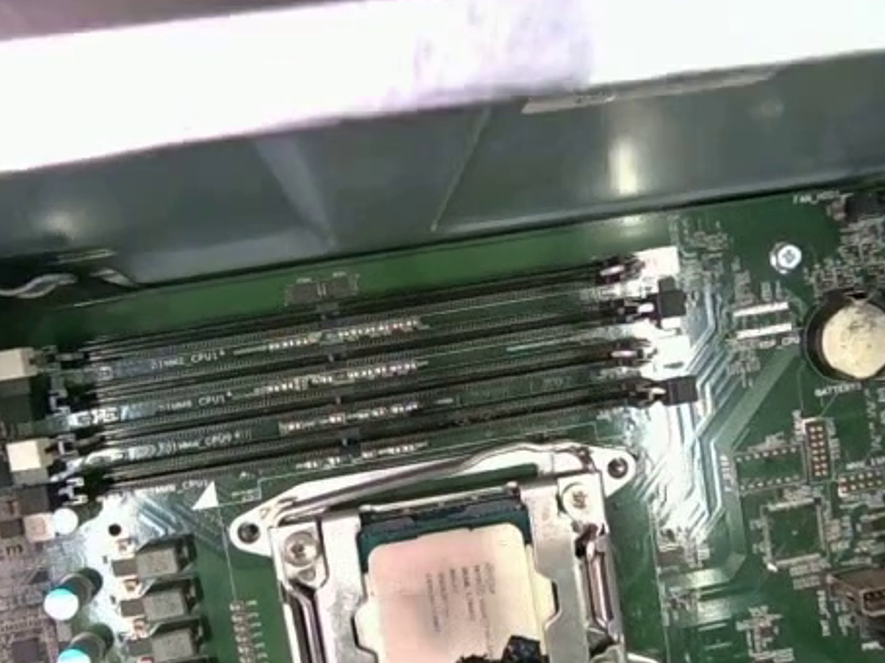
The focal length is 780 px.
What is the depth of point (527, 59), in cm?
4.4
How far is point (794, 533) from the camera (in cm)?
20.6
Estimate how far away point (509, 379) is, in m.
0.195
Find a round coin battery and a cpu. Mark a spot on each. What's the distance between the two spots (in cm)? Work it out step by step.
Round coin battery: at (845, 336), depth: about 19.8 cm
Cpu: at (443, 601), depth: about 19.1 cm
Gap in the image plane: about 12.3 cm
Depth gap = 19.8 - 19.1 = 0.7 cm
Total distance = sqrt(gap in the image plane^2 + depth gap^2) = sqrt(12.3^2 + 0.7^2) = 12.3 cm
